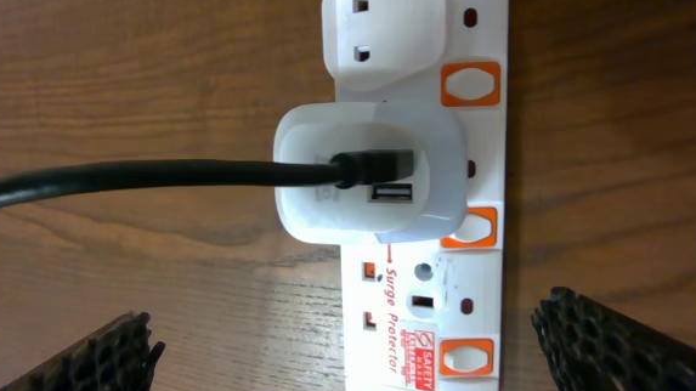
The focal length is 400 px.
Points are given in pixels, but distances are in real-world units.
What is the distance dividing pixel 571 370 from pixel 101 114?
0.27 m

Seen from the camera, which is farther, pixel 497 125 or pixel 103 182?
pixel 497 125

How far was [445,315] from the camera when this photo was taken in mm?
161

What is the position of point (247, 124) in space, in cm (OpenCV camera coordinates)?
(-5.3, -3.8, 20.6)

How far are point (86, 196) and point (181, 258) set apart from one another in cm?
8.4

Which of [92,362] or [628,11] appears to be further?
[628,11]

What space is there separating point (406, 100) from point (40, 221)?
0.910 feet

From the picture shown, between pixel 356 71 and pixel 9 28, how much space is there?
263mm

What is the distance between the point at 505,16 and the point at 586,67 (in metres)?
0.04

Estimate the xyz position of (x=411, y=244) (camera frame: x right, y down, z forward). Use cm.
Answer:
(2.5, 2.0, 15.9)

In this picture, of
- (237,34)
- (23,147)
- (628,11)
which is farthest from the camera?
(23,147)

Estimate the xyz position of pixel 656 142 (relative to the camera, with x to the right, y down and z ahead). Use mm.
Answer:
(116, -20, 152)

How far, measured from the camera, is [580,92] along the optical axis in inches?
6.18

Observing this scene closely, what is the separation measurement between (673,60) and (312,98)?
0.14m

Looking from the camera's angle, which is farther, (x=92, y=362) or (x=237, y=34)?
(x=237, y=34)

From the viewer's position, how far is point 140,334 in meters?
0.09

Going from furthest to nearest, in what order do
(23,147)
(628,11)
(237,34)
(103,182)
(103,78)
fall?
(23,147) > (103,78) > (237,34) > (628,11) > (103,182)

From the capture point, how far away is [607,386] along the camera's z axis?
0.228ft

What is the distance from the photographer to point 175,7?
20.9 centimetres

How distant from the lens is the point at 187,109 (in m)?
0.22

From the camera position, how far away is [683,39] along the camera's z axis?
145 millimetres

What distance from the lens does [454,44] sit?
0.473 feet

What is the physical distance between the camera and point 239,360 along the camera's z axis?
0.23 metres
